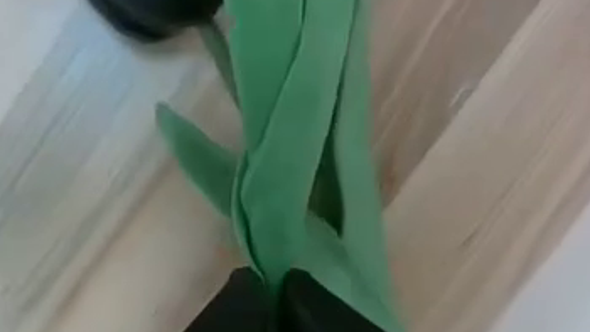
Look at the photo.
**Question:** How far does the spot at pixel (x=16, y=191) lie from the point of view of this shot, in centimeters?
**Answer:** around 12.4 cm

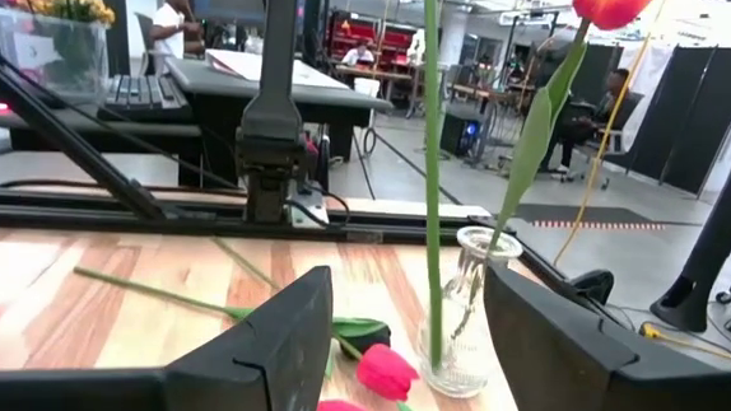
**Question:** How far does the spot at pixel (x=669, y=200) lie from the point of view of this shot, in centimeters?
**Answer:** around 474.2 cm

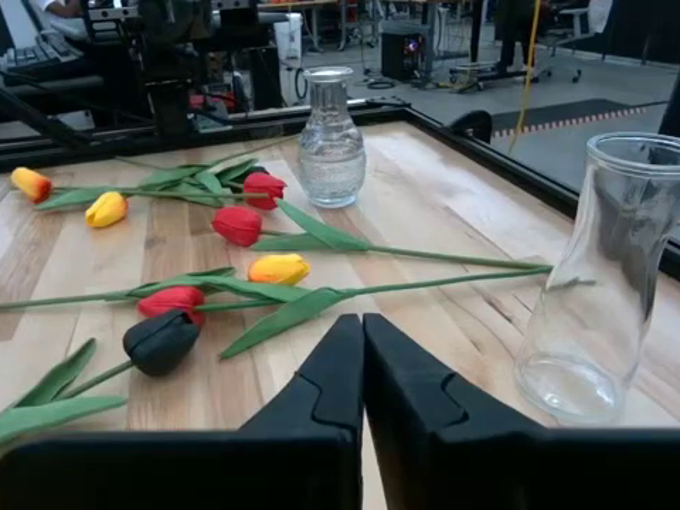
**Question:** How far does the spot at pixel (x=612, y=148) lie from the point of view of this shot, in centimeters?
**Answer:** around 21.2 cm

